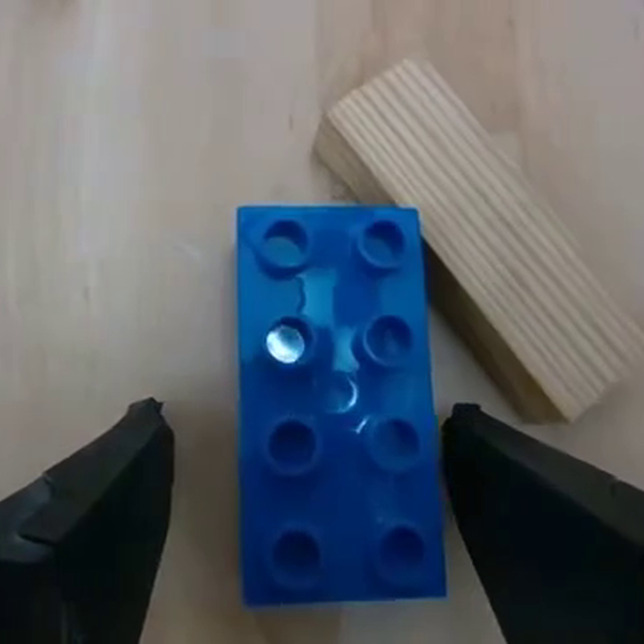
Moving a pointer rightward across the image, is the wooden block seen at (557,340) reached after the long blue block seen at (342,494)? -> yes
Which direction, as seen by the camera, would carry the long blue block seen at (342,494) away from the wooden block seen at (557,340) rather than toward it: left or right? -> left
